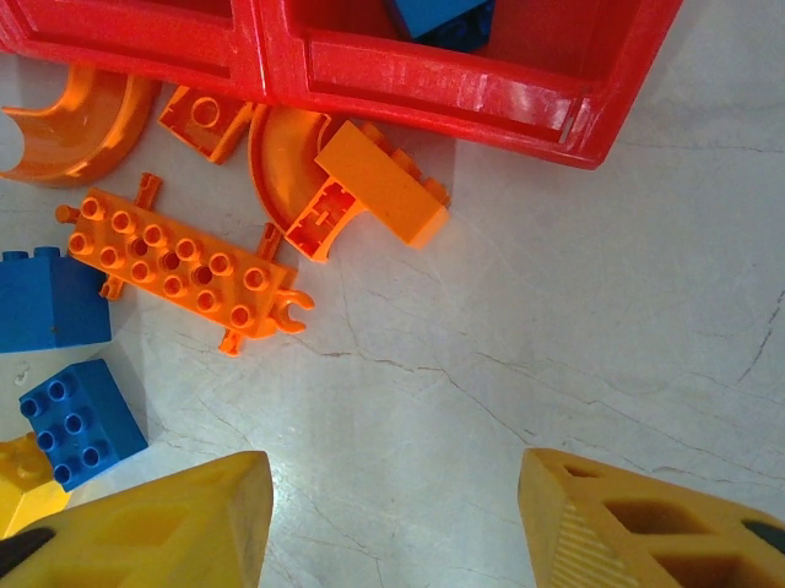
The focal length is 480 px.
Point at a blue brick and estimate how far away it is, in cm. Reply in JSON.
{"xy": [456, 25], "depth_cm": 17.4}
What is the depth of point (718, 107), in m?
0.182
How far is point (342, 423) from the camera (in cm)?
20.7
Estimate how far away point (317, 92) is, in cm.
16.9
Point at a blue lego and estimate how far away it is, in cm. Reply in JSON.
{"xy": [77, 413], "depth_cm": 20.3}
